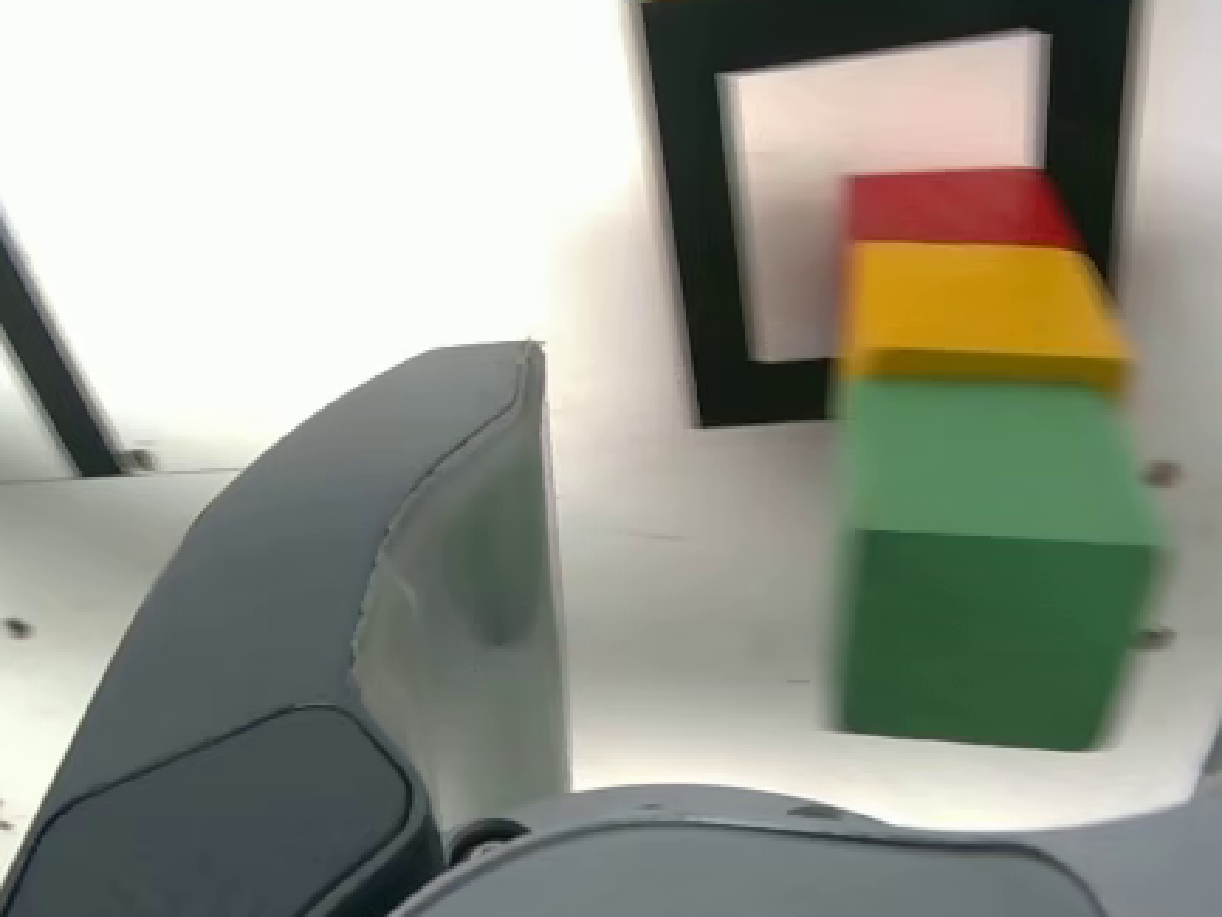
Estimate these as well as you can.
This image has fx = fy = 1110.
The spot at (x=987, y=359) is 8 cm above the table.
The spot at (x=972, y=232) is 3 cm above the table.
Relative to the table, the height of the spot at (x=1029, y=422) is 9 cm.
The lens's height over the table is 24 cm.
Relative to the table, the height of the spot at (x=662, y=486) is 0 cm.
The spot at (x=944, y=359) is 8 cm above the table.
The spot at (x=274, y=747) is 20 cm above the table.
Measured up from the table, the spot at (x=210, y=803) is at 20 cm.
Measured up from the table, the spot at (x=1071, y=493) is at 11 cm.
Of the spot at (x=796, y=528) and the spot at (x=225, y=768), the spot at (x=796, y=528) is lower.
